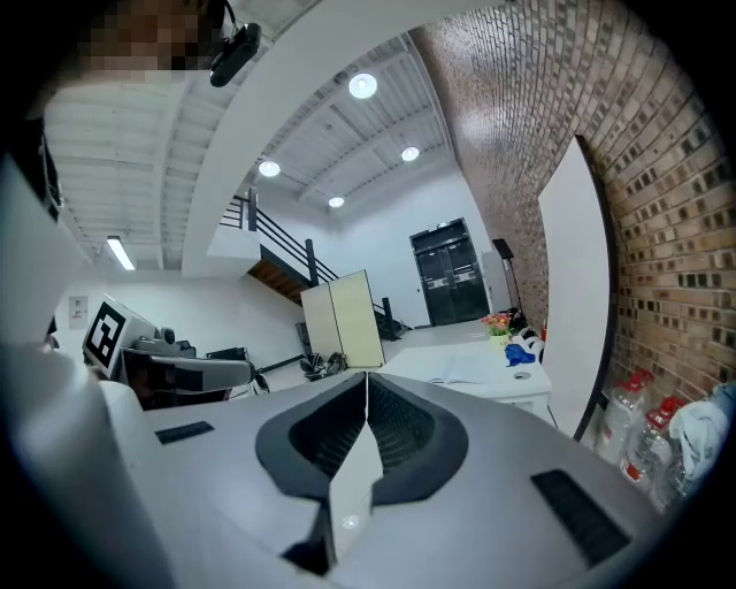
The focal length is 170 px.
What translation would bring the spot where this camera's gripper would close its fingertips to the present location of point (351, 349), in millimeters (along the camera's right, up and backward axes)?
(-325, -1141, -3229)

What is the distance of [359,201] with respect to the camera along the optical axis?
6778 millimetres

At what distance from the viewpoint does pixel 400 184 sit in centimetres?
597.0

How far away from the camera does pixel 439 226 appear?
5.383 m

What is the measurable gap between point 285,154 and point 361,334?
218.60 inches

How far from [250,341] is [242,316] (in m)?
0.646

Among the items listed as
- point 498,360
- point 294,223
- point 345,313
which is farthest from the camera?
point 294,223

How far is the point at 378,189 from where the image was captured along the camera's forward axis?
20.610 ft

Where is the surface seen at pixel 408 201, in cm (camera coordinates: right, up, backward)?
(149.7, 320.5, -588.4)

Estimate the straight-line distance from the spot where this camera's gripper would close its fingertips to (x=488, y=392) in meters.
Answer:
0.640

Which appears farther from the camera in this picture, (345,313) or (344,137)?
(344,137)

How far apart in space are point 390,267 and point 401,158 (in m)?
4.115

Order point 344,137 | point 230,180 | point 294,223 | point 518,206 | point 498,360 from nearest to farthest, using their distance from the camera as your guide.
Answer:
point 498,360 → point 230,180 → point 518,206 → point 344,137 → point 294,223

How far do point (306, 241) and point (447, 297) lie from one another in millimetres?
4723

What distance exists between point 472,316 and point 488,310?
1.811ft

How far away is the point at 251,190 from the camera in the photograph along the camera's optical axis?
3.311m

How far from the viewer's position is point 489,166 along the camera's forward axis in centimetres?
220.3

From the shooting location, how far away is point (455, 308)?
5330mm

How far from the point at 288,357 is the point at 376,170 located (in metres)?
7.128

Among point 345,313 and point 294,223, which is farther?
point 294,223

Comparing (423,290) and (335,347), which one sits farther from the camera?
(423,290)

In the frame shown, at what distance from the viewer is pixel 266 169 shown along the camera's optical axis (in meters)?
3.604

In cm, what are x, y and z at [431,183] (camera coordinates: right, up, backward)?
(226.7, 375.9, -540.6)

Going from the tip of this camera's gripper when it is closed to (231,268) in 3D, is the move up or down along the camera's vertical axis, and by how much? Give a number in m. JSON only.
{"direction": "up", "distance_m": 0.501}

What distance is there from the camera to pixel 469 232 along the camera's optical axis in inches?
195.15

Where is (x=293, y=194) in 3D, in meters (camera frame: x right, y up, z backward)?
(-2.808, 3.573, -5.814)

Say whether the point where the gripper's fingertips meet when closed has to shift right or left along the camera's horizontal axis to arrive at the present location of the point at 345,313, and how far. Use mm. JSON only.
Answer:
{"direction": "left", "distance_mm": 434}
